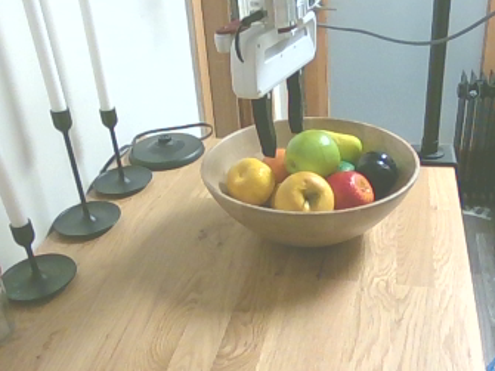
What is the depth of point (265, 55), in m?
0.727
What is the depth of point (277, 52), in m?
0.752
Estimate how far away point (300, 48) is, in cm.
81.2
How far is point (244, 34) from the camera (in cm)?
69.8
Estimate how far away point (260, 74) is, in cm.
71.7
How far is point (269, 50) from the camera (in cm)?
73.6
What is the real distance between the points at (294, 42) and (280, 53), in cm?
4.8
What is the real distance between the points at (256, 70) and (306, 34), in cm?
15.7
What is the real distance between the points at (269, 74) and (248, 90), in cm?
4.2
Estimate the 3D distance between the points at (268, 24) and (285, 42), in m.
0.052
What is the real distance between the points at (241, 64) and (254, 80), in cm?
2.5
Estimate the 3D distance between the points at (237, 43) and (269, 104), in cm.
10.4
